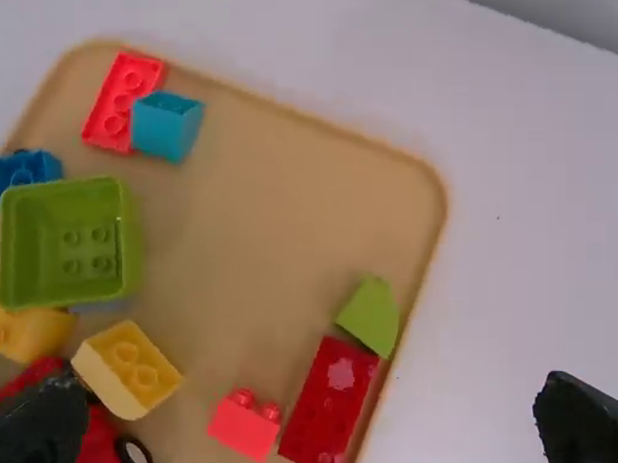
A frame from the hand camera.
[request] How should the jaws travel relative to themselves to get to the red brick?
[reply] right: 0.012 m, down: 0.117 m, forward: 0.106 m
